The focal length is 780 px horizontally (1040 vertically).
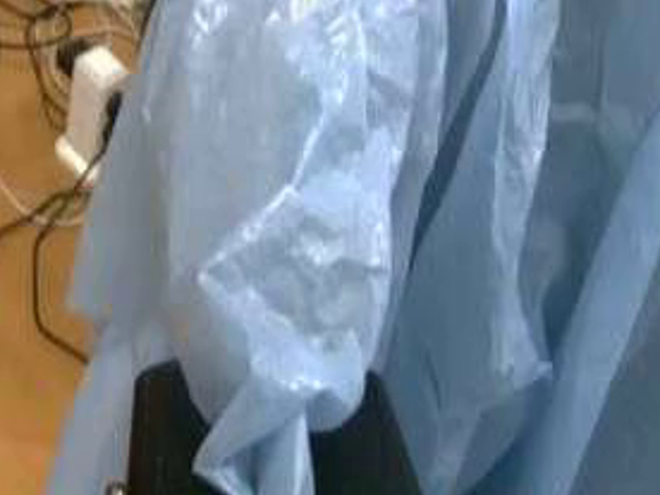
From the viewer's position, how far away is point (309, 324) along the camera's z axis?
10.8 centimetres

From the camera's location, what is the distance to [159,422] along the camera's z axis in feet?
0.34

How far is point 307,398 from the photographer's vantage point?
0.333 feet

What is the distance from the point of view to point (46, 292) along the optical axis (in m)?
1.20

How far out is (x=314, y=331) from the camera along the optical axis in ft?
0.35

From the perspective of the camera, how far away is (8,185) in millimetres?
1297

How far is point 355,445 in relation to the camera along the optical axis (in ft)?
0.36

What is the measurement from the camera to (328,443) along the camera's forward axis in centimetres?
10.5
